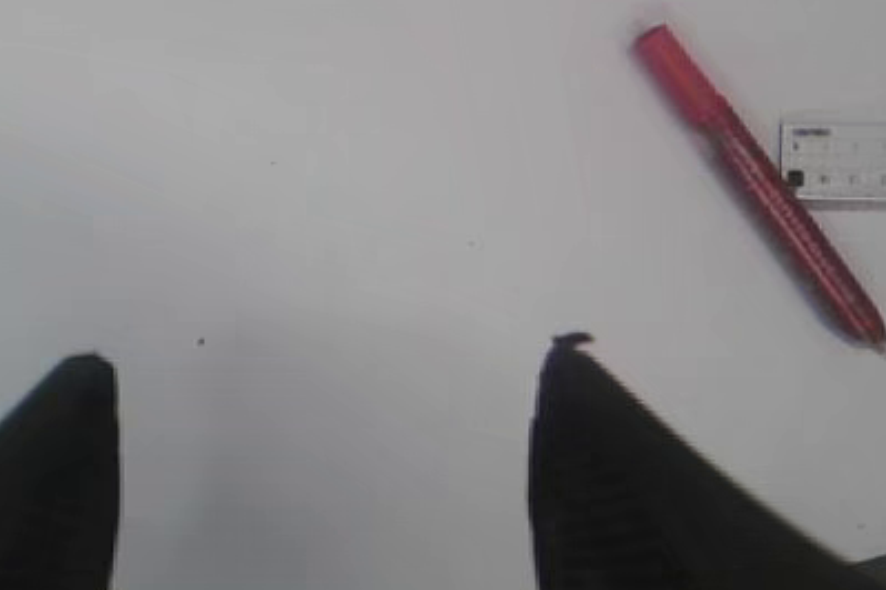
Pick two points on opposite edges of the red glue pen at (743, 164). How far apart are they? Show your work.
Real size: about 12.8 cm
Edges: (646, 32), (880, 348)
Size in the image = sqrt((880 - 646)^2 + (348 - 32)^2) = 393 px
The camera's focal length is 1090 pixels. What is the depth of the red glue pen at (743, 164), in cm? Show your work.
Distance from the camera = focal length * real size / size in the image = 1090 * 12.8 / 393 = 35.5 cm
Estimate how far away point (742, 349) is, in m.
0.350
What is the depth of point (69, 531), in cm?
9.9
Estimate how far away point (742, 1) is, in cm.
35.1
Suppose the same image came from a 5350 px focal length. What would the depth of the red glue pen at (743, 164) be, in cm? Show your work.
Distance from the camera = focal length * real size / size in the image = 5350 * 12.8 / 393 = 174.2 cm
